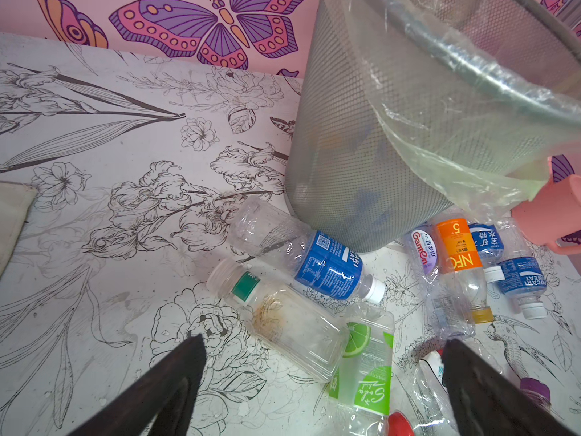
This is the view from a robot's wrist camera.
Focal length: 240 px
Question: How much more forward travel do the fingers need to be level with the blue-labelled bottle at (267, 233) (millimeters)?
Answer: 238 millimeters

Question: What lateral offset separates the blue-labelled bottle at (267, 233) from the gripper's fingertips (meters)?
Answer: 0.082 meters left

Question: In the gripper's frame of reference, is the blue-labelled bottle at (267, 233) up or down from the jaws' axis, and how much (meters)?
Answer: 0.094 meters down

